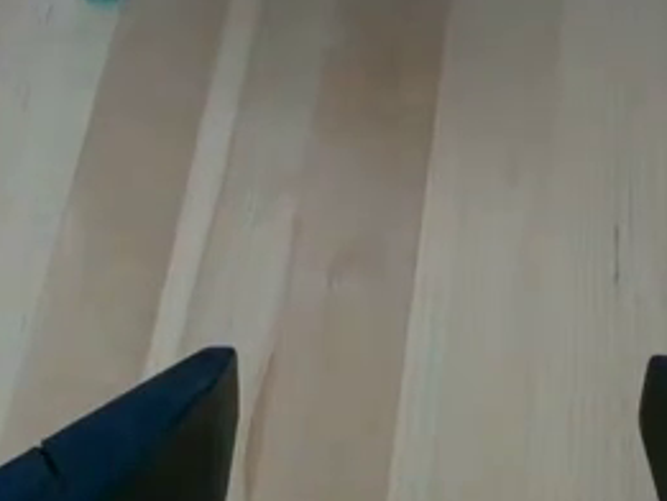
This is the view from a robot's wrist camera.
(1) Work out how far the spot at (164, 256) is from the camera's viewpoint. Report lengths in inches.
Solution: 12.8
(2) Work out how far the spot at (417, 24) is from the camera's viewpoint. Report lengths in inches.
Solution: 13.7
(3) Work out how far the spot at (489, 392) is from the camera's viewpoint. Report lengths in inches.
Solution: 11.7
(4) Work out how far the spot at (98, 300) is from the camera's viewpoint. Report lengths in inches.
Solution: 12.6
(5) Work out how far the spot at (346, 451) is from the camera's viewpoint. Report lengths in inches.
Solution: 11.6
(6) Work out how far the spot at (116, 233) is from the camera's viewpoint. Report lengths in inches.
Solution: 13.0
